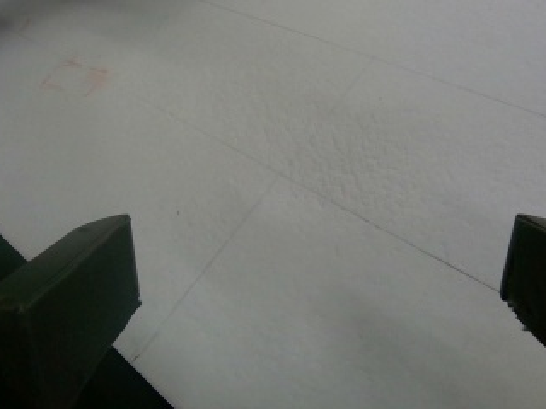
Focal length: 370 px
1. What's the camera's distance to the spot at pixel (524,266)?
8.3 centimeters
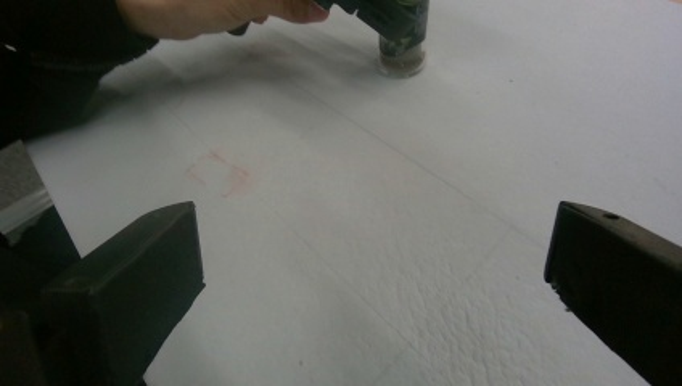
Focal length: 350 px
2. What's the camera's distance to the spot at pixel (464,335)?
17.7 centimeters
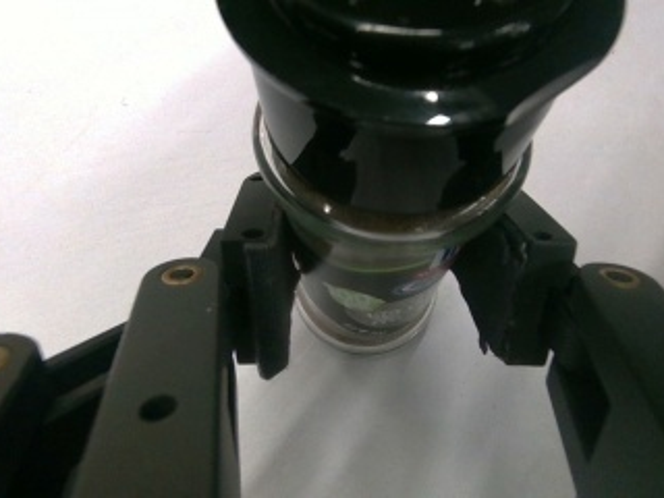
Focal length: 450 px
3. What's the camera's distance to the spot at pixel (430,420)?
12.1 centimeters
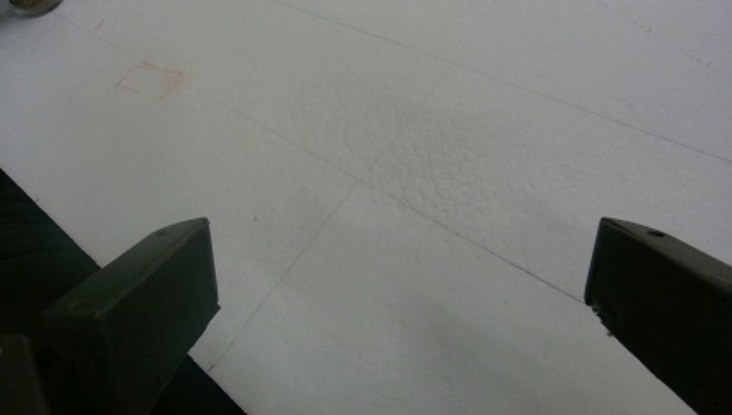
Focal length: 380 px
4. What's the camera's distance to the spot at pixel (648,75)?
19.8 centimeters
